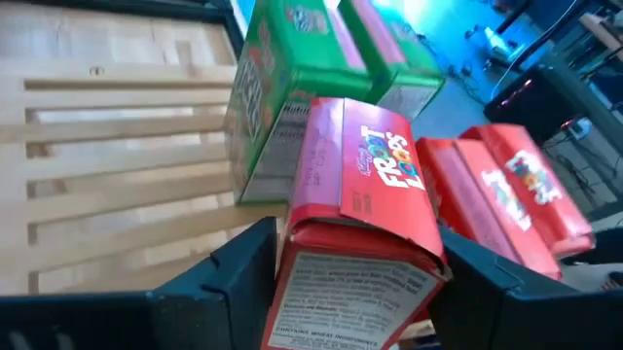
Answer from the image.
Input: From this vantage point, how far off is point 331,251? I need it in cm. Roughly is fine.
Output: around 7 centimetres
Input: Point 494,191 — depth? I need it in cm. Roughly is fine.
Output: around 14 centimetres
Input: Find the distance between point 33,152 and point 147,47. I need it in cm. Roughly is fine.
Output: around 35 centimetres
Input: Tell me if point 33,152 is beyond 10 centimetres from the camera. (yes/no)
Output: yes
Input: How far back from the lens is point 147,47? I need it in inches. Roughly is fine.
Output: around 19 inches
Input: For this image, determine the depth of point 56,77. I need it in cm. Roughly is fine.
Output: around 22 centimetres
